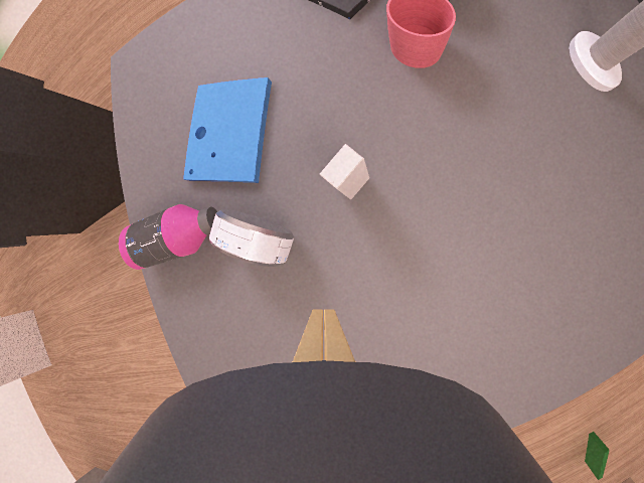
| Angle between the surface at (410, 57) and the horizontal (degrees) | 86 degrees |
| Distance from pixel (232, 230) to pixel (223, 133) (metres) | 0.149m |
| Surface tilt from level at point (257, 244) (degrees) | 32 degrees |
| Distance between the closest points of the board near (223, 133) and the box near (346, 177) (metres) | 0.096m |
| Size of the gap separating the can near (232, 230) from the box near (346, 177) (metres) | 0.064m |
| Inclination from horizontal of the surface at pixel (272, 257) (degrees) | 58 degrees |
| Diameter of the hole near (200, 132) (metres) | 0.017m |
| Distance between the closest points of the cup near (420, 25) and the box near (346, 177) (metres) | 0.138m |
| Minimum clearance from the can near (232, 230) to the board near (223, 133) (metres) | 0.037m |
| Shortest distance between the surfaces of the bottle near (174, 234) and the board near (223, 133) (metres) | 0.035m |
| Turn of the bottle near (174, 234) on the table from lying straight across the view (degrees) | 14 degrees |
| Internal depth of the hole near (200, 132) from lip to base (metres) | 0.010m |
